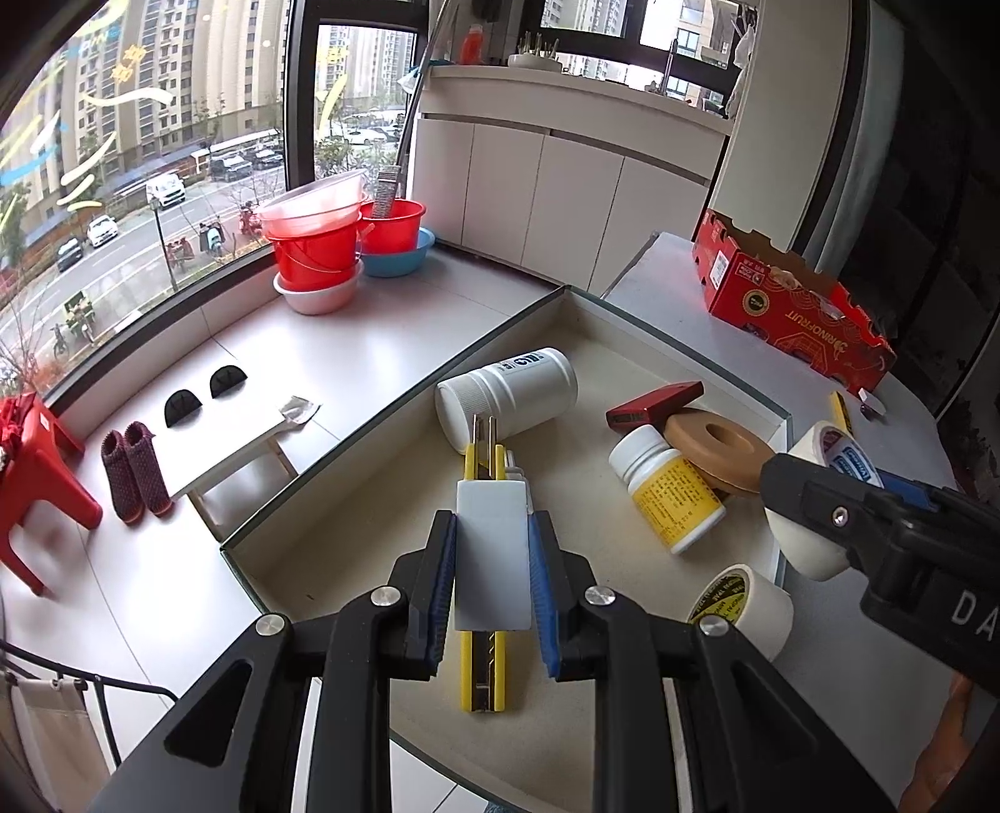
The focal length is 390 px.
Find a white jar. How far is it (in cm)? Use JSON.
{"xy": [506, 393], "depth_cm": 18.2}
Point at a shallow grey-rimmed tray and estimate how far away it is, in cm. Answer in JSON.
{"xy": [353, 443], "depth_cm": 15.9}
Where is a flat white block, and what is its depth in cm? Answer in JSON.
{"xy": [491, 553], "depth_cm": 11.3}
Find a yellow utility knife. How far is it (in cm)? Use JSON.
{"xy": [479, 670], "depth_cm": 12.1}
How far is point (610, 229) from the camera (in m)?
1.12
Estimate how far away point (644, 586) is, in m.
0.16
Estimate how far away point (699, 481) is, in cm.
16.2
